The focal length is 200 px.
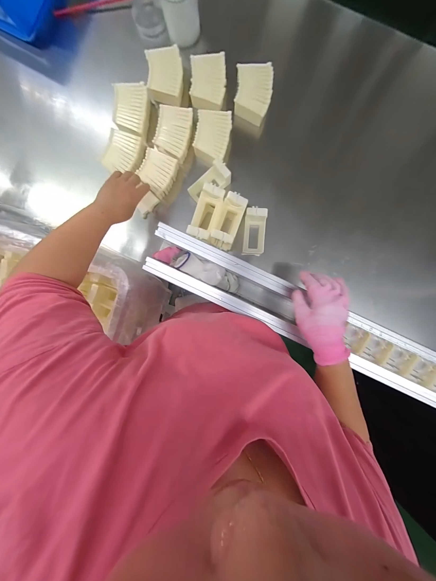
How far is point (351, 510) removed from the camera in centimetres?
18.0

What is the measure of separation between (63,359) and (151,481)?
124mm

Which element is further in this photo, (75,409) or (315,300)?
(315,300)

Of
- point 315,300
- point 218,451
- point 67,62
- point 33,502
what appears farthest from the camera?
point 67,62

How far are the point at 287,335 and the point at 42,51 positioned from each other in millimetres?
944

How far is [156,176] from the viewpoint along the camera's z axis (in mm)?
502

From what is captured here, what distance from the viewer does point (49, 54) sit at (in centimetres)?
55.1

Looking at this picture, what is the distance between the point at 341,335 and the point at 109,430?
330 mm

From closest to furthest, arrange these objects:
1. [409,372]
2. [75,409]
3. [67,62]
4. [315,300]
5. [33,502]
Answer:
[33,502]
[75,409]
[315,300]
[409,372]
[67,62]

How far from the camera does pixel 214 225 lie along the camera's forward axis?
473mm

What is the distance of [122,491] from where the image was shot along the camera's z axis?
138 millimetres

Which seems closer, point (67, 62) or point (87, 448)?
point (87, 448)

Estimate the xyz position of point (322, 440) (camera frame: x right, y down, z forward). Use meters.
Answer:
(0.116, 0.167, 0.226)

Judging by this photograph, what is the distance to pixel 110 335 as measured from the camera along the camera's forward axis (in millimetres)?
411

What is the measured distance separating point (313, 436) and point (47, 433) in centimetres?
24.9

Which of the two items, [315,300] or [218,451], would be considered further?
[315,300]

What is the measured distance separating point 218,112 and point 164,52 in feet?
0.637

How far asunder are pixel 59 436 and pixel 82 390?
32 millimetres

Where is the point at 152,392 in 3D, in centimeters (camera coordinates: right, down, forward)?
(-6.2, 9.6, 19.1)

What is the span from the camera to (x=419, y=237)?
1.968 ft

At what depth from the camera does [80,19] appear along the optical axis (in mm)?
565

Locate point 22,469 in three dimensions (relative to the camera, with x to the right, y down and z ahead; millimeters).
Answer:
(-124, 113, 128)

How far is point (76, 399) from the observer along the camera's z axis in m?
0.161
